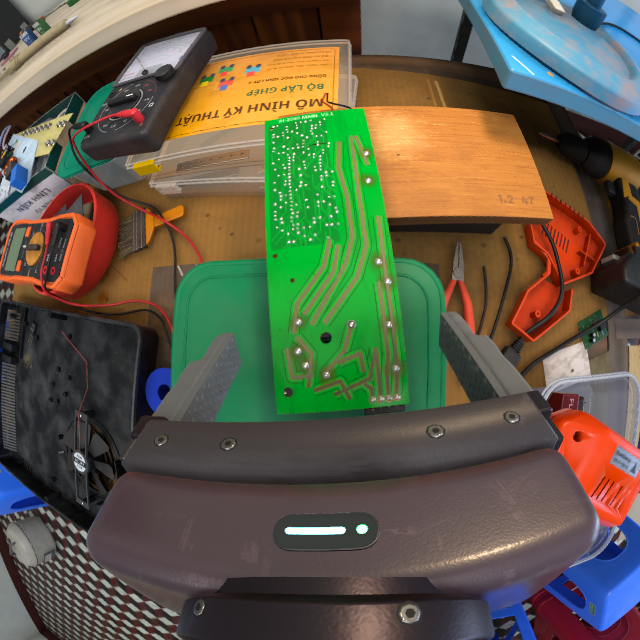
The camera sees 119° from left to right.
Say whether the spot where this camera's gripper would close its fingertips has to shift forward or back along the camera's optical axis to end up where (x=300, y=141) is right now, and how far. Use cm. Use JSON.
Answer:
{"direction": "forward", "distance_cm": 4.5}

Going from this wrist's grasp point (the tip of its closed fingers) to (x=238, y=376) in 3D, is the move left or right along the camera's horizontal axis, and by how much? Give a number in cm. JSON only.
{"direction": "left", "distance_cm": 7.0}

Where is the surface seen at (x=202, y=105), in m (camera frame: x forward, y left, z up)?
(0.263, 0.128, 0.235)

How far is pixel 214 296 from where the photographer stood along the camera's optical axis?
232 millimetres

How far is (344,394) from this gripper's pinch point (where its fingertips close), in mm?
40

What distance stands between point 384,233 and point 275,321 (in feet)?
0.30

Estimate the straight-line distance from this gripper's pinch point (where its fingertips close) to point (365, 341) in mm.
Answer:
29

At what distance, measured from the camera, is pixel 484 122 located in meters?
0.21

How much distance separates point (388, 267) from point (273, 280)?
0.07 m

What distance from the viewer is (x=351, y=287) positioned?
7.49 inches

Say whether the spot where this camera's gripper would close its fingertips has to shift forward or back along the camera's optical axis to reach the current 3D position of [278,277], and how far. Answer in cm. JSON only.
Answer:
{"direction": "forward", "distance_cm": 3.3}

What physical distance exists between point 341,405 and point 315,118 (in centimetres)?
21.6

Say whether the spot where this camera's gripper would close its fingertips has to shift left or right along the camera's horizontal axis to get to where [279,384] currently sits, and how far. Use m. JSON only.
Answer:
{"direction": "left", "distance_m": 0.034}

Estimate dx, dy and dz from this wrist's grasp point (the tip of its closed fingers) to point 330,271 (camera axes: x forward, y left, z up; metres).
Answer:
(0.030, 0.003, 0.041)

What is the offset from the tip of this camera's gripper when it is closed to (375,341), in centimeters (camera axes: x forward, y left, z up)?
(2.2, -2.4, -0.3)

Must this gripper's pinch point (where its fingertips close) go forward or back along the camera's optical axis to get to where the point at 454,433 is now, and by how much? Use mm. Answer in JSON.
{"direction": "back", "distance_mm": 100}

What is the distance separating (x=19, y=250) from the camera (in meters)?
0.28

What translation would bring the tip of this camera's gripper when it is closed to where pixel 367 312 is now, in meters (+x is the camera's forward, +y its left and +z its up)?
(0.024, -0.020, 0.015)

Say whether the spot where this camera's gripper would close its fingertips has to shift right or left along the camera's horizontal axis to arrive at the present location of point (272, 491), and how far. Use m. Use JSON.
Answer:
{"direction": "left", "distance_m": 0.019}

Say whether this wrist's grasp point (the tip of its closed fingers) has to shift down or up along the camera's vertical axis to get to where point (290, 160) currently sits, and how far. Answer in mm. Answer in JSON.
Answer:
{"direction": "up", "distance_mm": 129}
